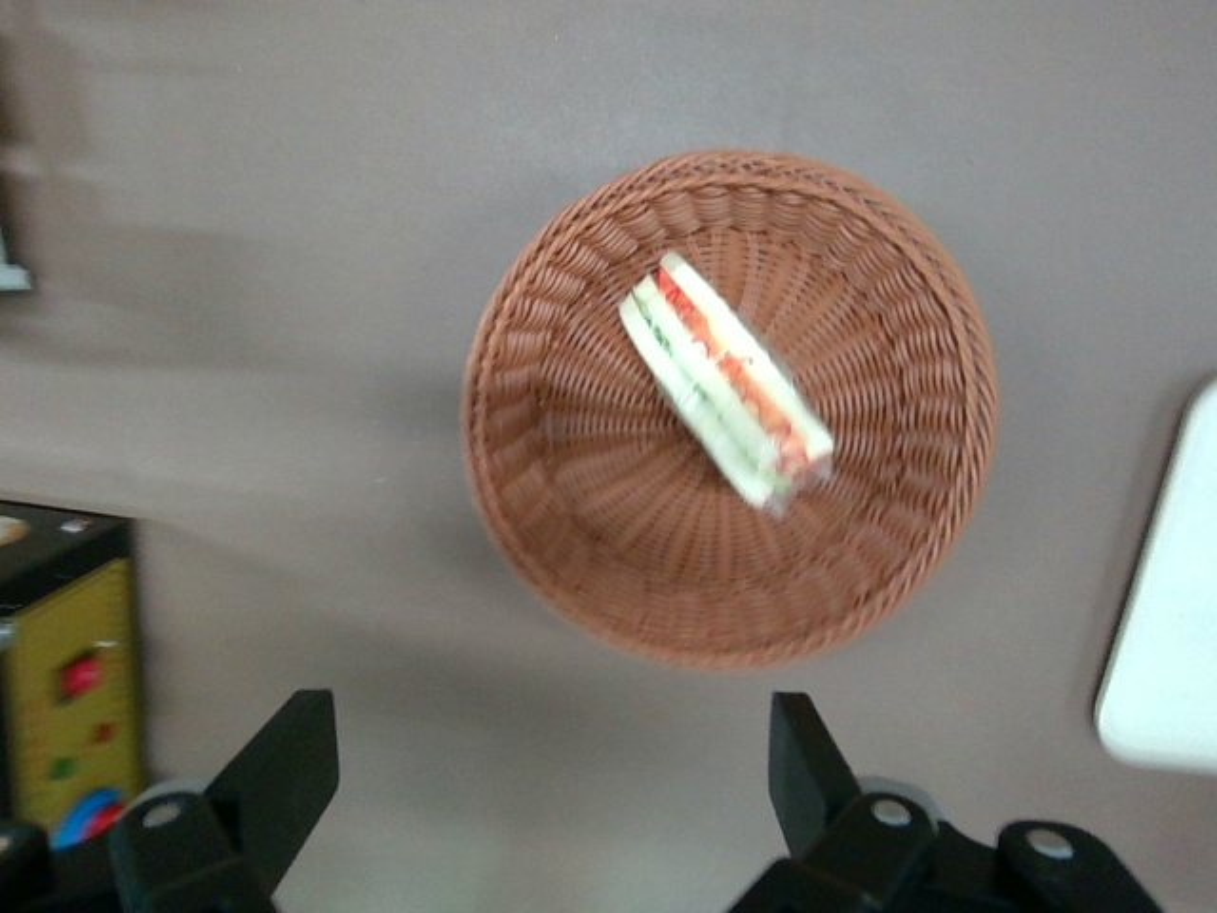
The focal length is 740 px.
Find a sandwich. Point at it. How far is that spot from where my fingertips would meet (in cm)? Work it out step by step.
Where the fingertips would meet: pixel (558, 702), depth: about 16.3 cm
Sandwich: pixel (725, 381), depth: about 35.8 cm
Ahead = object depth - fingertip depth = 35.8 - 16.3 = 19.5 cm
Right of the fingertips: about 6.6 cm
Down from the fingertips: about -9.4 cm
Distance = sqrt(ahead^2 + right^2 + down^2) = sqrt(19.5^2 + 6.6^2 + (-9.4)^2) = 22.6 cm
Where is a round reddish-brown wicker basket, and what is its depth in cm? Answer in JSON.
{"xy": [552, 478], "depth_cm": 46.5}
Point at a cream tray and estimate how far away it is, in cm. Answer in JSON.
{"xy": [1164, 609], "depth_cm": 47.6}
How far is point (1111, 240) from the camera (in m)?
0.420
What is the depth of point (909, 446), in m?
0.435
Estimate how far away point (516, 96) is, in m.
0.417
